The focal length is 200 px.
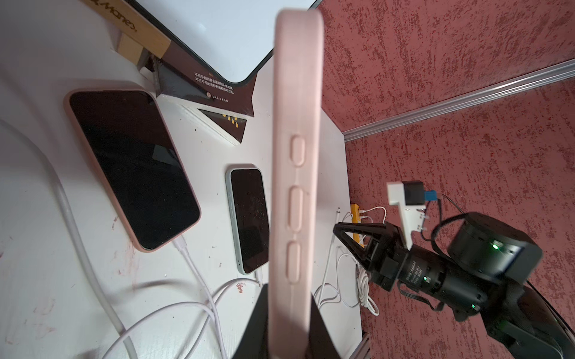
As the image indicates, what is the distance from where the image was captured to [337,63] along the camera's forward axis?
1.854 feet

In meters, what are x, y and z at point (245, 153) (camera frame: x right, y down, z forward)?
(-0.068, -0.039, 0.346)

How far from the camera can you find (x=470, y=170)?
0.662 m

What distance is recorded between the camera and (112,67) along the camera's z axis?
20.2 cm

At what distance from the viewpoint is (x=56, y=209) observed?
0.156 meters

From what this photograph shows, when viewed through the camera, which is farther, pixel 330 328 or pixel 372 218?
pixel 372 218

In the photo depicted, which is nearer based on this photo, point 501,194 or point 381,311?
point 501,194

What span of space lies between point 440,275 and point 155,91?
41.7 cm

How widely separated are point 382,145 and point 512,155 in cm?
37.3

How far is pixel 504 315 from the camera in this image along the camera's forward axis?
24.3 centimetres

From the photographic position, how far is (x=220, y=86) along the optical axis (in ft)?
0.922

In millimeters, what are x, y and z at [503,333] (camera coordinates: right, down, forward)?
(262, 174, 241)

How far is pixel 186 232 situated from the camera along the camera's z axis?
9.38 inches

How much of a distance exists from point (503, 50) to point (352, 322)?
2.710 ft

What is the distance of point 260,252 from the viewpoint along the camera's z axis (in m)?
0.327

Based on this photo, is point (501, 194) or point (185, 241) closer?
point (185, 241)

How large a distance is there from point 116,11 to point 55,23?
0.196ft
